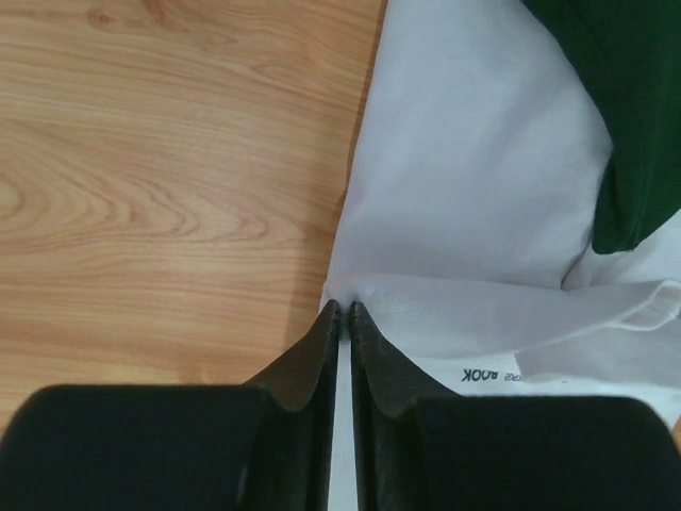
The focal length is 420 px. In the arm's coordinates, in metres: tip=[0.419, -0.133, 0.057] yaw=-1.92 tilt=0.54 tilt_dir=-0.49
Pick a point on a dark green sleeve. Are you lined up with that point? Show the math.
Dark green sleeve: at (620, 45)
Where the gripper would land: (340, 291)
Offset right in the image ≈ 0.092 m
Offset up in the image ≈ 0.091 m
Image right, in the arm's axes = (cos(yaw), sin(yaw)) = (cos(-1.92), sin(-1.92)) = (-0.342, -0.940)
Image up, in the arm's axes = (-sin(yaw), cos(yaw)) = (0.940, -0.342)
Move = offset right · image right + offset up · image up = 0.092 · (-0.342, -0.940) + 0.091 · (0.940, -0.342) = (0.054, -0.118) m
Target = tip + move = (0.419, -0.133) + (0.054, -0.118) = (0.473, -0.251) m
Length of the move = √(0.054² + (-0.118)²) = 0.130 m
Lined up (within 0.02 m)? 0.130 ≥ 0.02, so no
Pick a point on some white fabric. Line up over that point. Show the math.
White fabric: at (483, 151)
Where the gripper would land: (340, 291)
Offset right in the image ≈ 0.058 m
Offset up in the image ≈ 0.055 m
Image right, in the arm's axes = (cos(yaw), sin(yaw)) = (cos(-1.92), sin(-1.92)) = (-0.342, -0.940)
Image up, in the arm's axes = (-sin(yaw), cos(yaw)) = (0.940, -0.342)
Move = offset right · image right + offset up · image up = 0.058 · (-0.342, -0.940) + 0.055 · (0.940, -0.342) = (0.032, -0.073) m
Target = tip + move = (0.419, -0.133) + (0.032, -0.073) = (0.451, -0.206) m
Length of the move = √(0.032² + (-0.073)²) = 0.080 m
Lined up already (within 0.02 m)? 0.080 ≥ 0.02, so no
